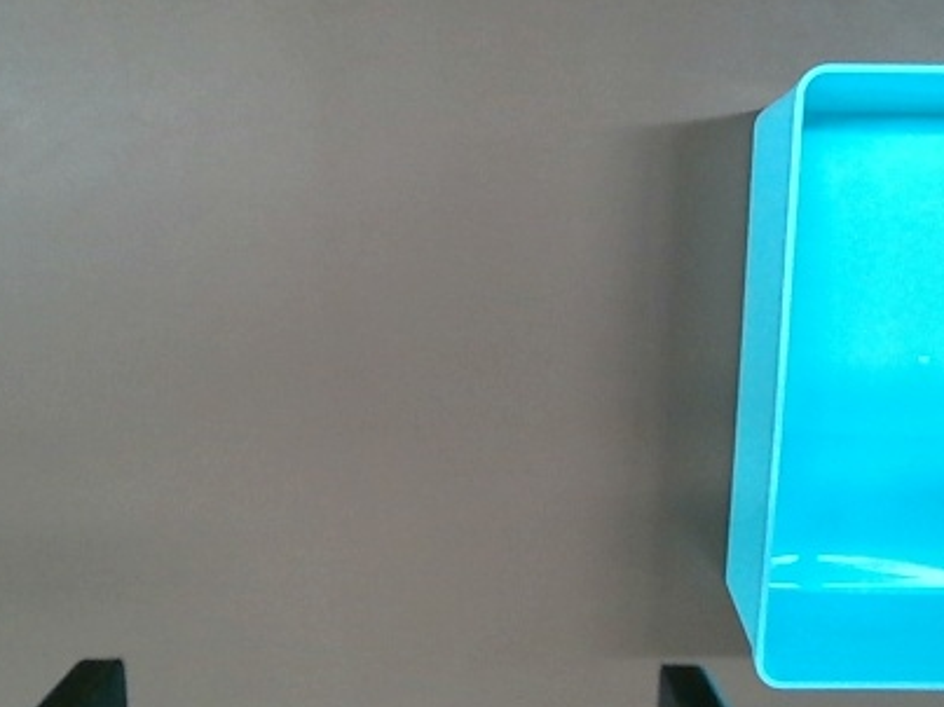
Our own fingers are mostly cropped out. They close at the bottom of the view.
**Question:** Left or right: which way must the jaws travel to line up with the bin @ (764, 378)?
**Answer:** Right

**Question:** How much more must the gripper move forward for its fingers to be level with the bin @ (764, 378)? No need to be exact.
**Answer:** 33 centimetres

